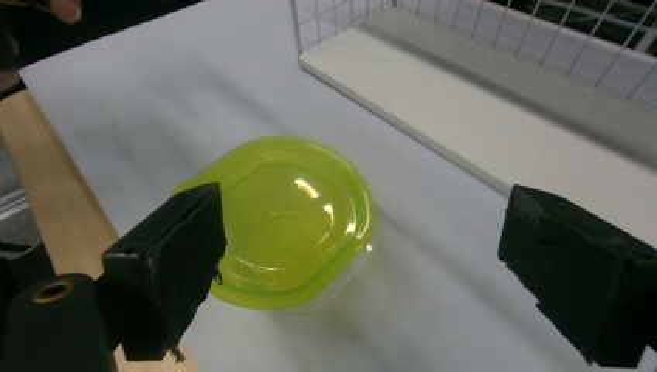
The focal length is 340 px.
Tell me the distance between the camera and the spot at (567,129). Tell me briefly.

Estimated at 0.274 meters.

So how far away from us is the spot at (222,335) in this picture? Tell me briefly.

It's 0.201 meters away.

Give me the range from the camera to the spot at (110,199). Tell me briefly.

The spot at (110,199) sits about 0.268 meters away.

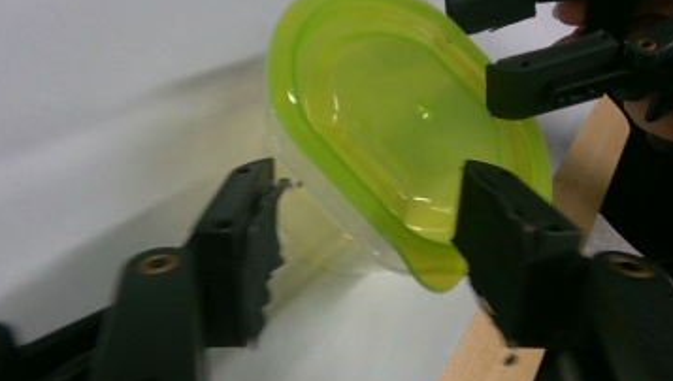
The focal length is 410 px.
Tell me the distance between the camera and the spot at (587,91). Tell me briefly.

Estimated at 0.141 meters.

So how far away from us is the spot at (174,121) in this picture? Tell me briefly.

It's 0.153 meters away.

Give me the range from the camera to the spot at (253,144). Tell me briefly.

The spot at (253,144) sits about 0.166 meters away.

